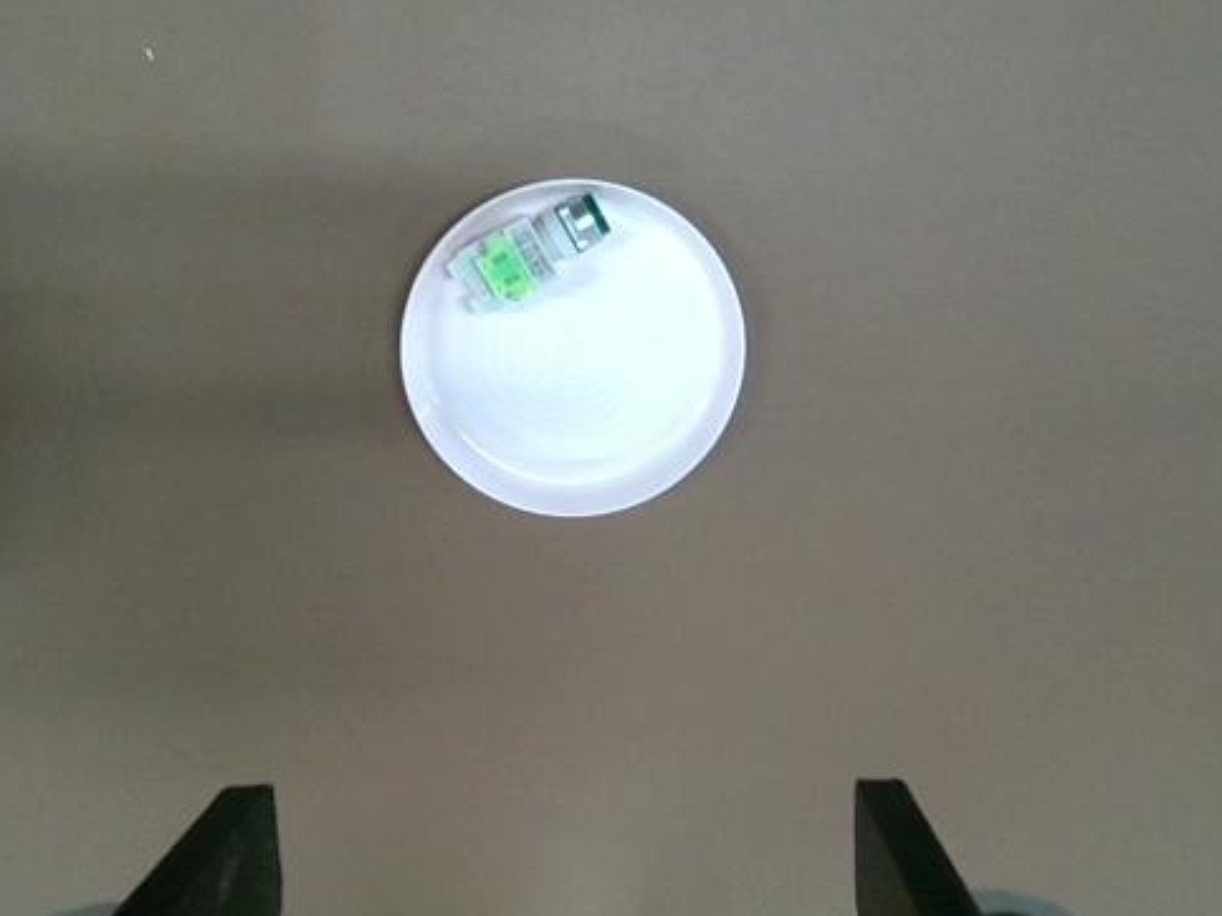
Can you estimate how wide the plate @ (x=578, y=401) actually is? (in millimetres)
185 millimetres
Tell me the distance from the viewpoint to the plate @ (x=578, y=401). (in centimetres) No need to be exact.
55 centimetres
